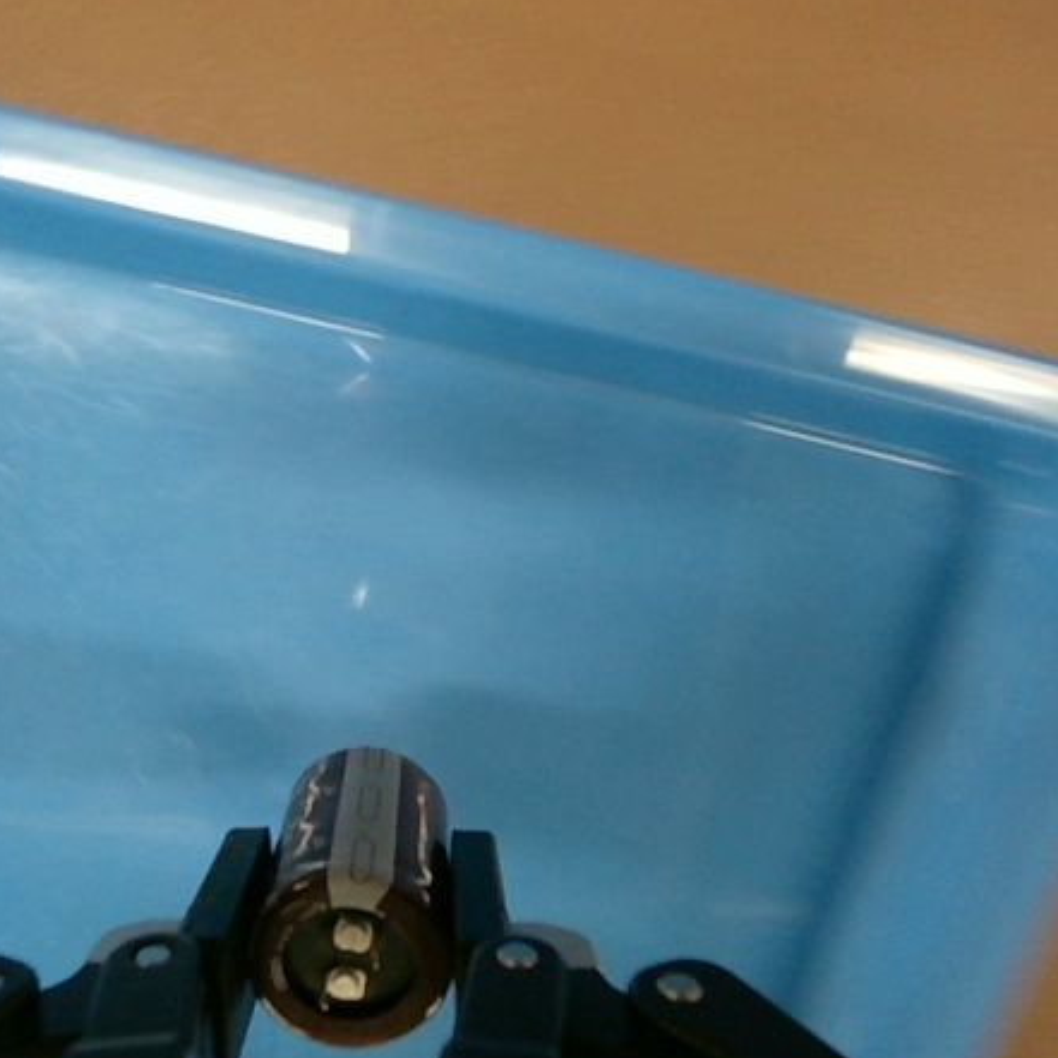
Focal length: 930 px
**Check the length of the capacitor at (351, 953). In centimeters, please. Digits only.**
4.7

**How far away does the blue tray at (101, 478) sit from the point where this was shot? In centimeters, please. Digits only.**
20.3

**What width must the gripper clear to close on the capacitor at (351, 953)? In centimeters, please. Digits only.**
2.6

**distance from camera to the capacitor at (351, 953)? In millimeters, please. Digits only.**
133

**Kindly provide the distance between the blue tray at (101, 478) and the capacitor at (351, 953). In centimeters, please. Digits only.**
11.9

